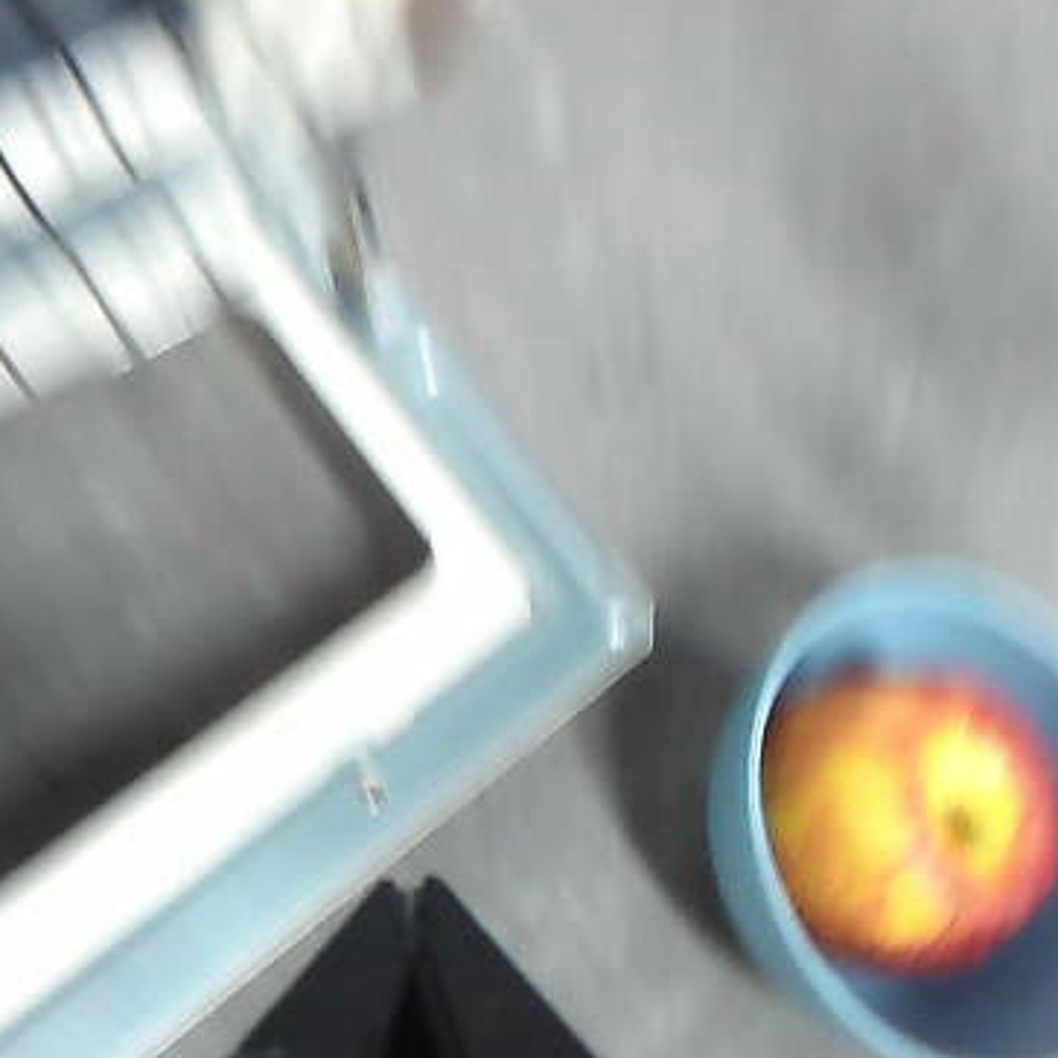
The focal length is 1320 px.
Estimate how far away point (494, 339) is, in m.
0.397
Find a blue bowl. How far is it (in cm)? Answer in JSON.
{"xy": [1009, 1024], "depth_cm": 33.0}
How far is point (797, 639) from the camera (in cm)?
33.2
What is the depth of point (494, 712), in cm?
31.5
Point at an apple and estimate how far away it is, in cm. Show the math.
Location: (904, 785)
Opposite edges: (913, 677), (913, 972)
Apparent size = 972 − 677 = 295 px
Physical size ≈ 7.1 cm
Depth = focal length × physical size / apparent size = 1320 × 7.1 / 295 = 31.8 cm
